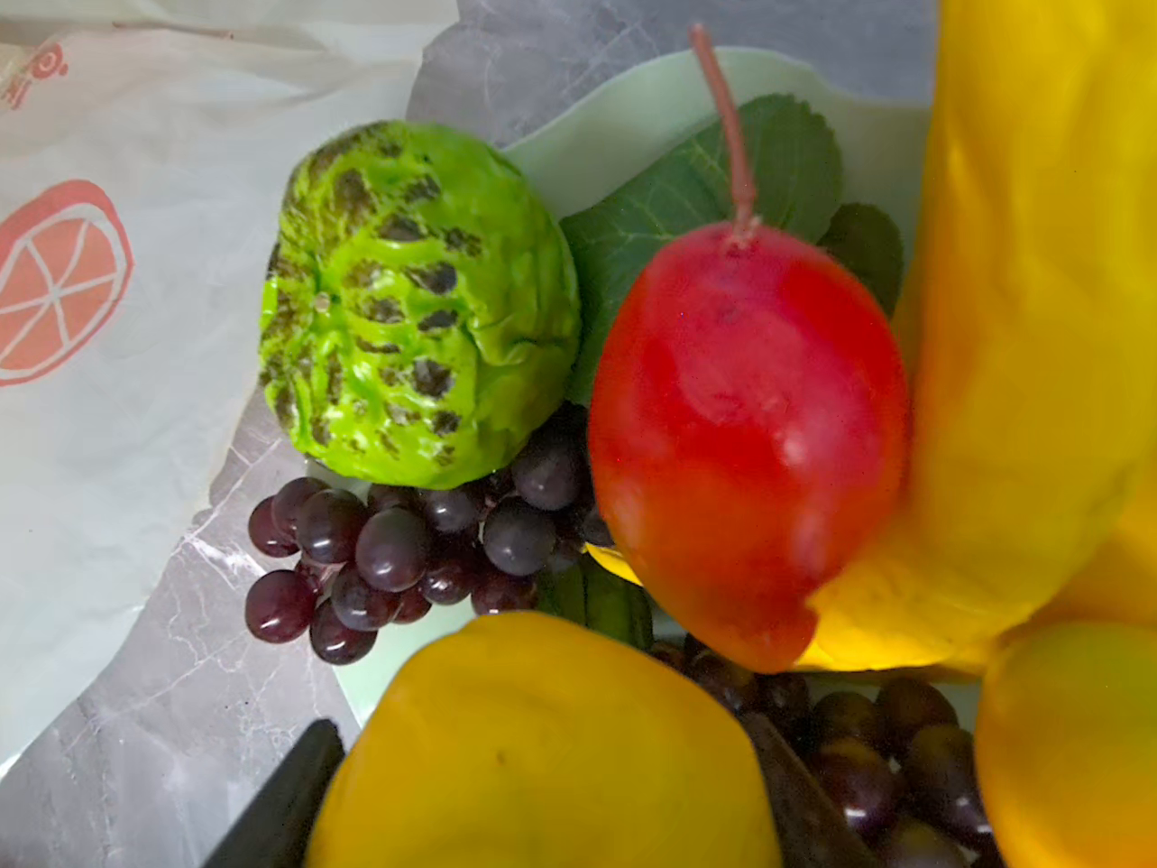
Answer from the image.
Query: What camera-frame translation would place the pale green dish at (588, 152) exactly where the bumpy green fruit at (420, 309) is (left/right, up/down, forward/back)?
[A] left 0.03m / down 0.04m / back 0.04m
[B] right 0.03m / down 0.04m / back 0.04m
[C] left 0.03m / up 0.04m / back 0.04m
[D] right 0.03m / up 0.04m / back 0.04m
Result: [A]
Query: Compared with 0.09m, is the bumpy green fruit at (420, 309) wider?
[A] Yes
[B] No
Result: [B]
